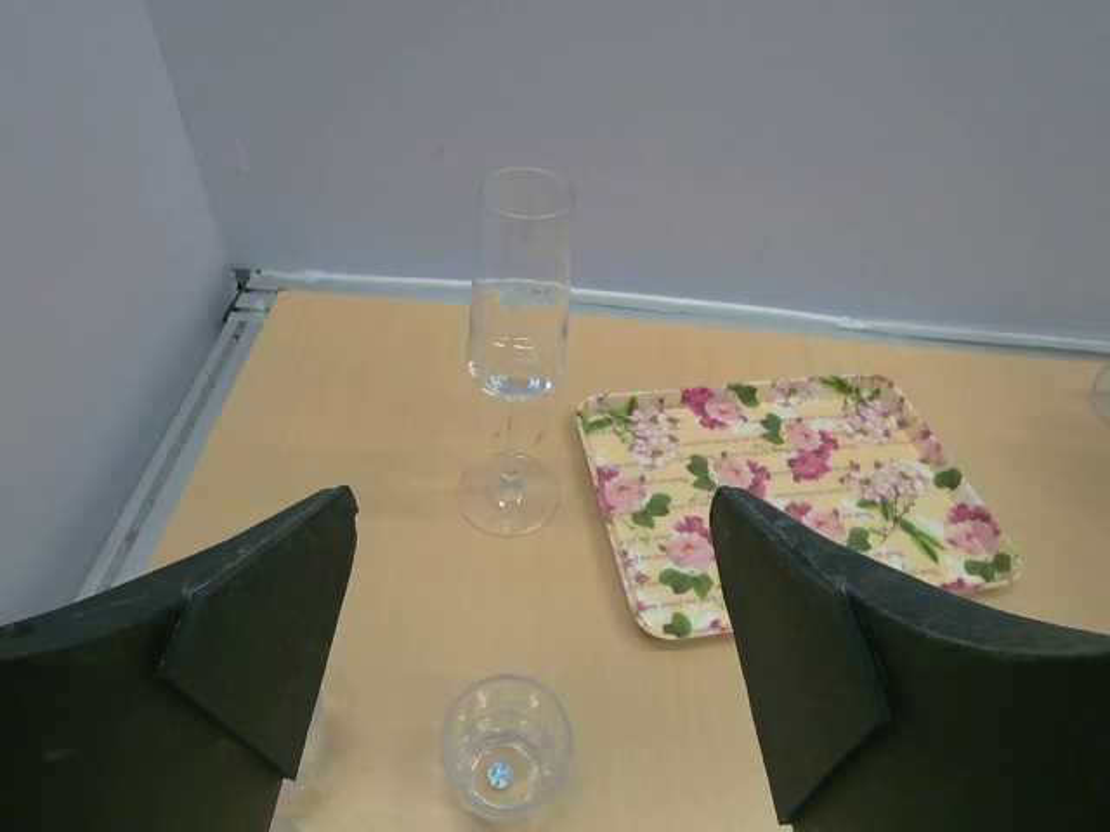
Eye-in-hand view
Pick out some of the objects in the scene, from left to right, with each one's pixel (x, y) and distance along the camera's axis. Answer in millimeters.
clear drinking glass: [507, 742], 383 mm
clear drinking glass: [521, 288], 357 mm
floral tray: [848, 458], 553 mm

